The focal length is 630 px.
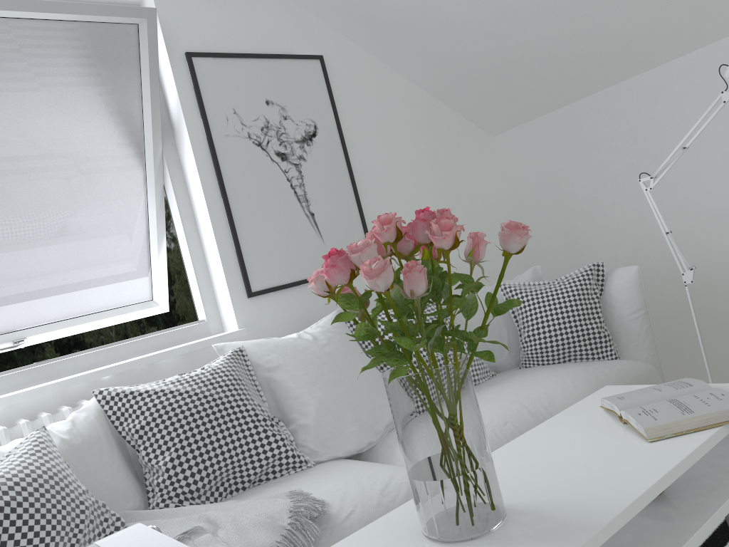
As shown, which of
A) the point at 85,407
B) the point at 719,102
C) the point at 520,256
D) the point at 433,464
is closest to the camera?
the point at 433,464

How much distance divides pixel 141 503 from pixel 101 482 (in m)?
0.13

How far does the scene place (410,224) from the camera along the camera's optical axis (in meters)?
1.14

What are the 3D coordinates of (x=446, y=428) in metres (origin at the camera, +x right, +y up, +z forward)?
(0.14, -0.27, 1.10)

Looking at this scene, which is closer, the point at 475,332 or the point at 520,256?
the point at 475,332

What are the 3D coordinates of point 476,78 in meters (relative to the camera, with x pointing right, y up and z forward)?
(0.60, 1.03, 3.35)

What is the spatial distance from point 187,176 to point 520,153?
1.97m

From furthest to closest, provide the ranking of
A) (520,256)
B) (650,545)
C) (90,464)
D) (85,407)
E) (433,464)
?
(520,256) > (85,407) > (90,464) > (650,545) > (433,464)

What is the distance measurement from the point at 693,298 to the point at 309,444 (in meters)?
2.12

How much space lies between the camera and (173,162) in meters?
2.71

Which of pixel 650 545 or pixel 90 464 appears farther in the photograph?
pixel 90 464

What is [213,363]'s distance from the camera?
2.16 metres

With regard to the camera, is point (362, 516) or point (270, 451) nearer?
point (362, 516)

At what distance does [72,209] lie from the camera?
2572 millimetres

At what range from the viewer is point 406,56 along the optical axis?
3.29 metres

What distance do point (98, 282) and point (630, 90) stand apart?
2.69m

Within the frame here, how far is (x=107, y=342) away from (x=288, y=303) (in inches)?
173

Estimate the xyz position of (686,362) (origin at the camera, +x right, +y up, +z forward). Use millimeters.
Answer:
(1629, -452, 3193)

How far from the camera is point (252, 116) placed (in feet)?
9.25

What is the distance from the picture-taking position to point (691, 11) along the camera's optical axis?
268cm

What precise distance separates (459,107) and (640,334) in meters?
1.68

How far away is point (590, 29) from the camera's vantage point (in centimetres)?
288

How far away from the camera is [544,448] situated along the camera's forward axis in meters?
1.48
